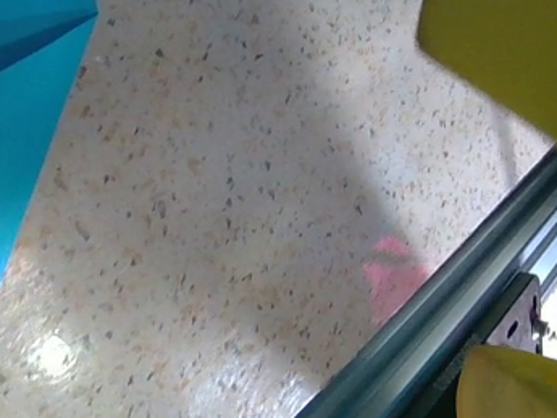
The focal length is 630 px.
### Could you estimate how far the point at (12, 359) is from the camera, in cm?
Around 14.8 cm.

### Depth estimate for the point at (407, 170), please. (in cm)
Around 28.6 cm.

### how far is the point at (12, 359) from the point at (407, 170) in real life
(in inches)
Around 7.5 in.

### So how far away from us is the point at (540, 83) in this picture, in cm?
Around 9.6 cm.

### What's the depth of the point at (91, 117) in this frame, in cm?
Around 15.5 cm.

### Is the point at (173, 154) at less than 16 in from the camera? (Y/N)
Y.

